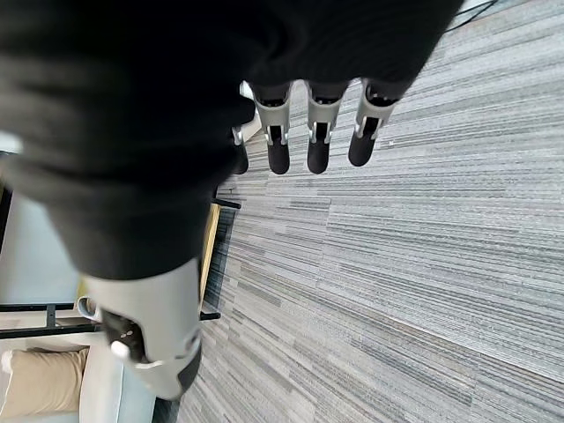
Prompt: What distance is there between pixel (407, 386) and pixel (44, 104) in inches?
Response: 29.4

Prompt: For the log: distance between pixel (108, 394) and pixel (20, 261) in inches?
Response: 25.3

Prompt: Depth estimate for pixel (108, 394), please. Measure in inches.
Response: 45.3

